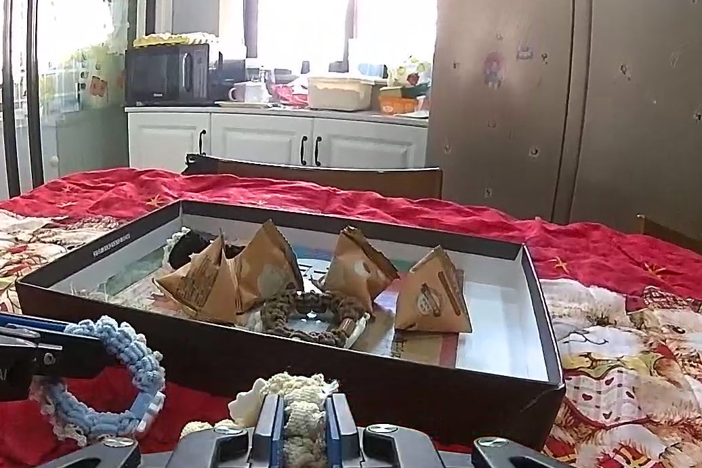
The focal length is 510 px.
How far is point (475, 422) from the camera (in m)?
0.218
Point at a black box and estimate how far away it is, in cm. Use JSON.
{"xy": [503, 385], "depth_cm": 20.7}
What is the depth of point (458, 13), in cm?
120.8
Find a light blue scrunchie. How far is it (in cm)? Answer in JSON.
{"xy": [122, 342], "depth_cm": 21.3}
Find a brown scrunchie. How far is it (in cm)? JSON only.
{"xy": [288, 305], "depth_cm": 31.9}
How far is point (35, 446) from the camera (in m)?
0.208
